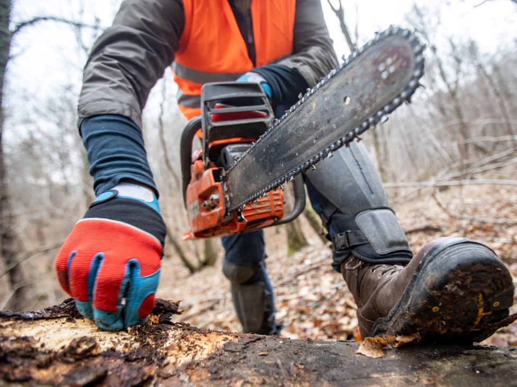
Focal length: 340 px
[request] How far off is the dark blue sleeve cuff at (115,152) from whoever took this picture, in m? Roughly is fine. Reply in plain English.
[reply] That's 0.48 m.
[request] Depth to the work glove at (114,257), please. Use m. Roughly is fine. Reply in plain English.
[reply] Roughly 0.39 m.
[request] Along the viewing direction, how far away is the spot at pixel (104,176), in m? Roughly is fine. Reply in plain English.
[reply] Approximately 0.47 m.
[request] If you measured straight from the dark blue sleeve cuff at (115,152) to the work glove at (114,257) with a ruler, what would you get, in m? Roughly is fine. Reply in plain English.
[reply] The distance is about 0.16 m.
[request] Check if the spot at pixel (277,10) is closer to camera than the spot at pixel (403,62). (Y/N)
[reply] N
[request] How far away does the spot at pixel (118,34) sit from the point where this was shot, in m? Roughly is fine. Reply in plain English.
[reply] The camera is 0.57 m from the spot at pixel (118,34).
